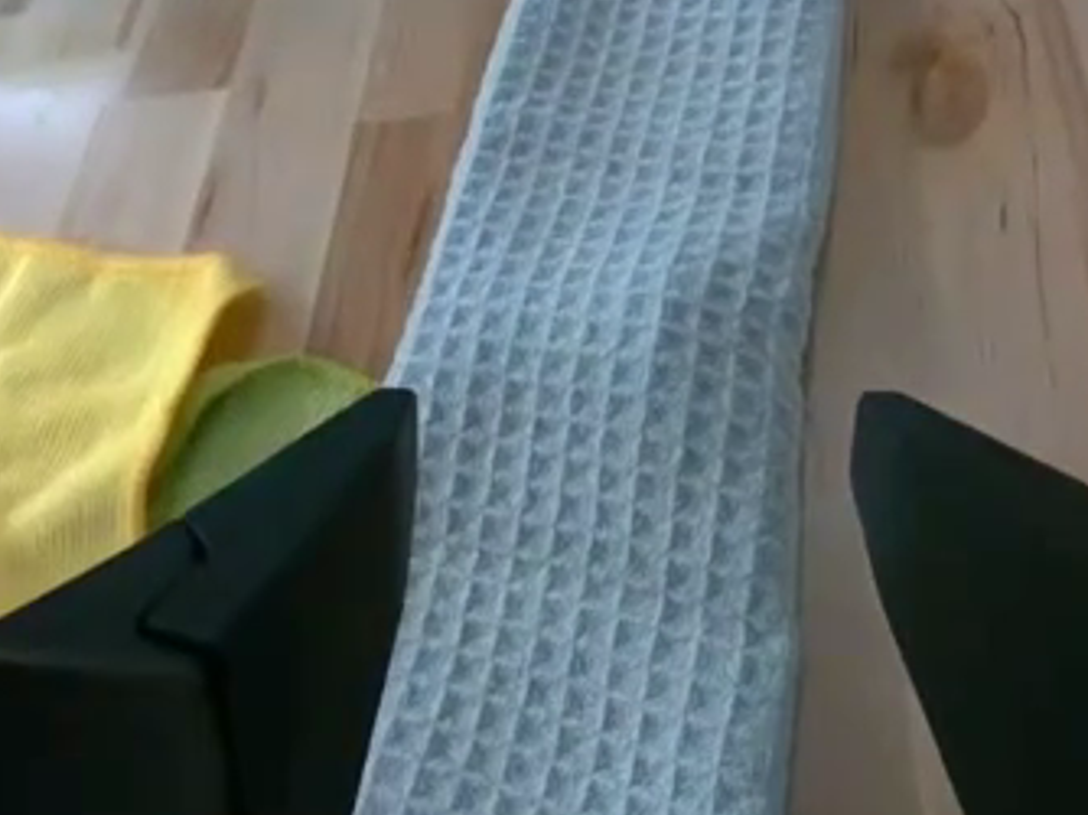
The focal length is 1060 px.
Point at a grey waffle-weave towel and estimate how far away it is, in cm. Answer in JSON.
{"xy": [591, 696], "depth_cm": 18.1}
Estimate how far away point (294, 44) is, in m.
0.316
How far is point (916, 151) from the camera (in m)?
0.243
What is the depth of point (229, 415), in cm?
24.3
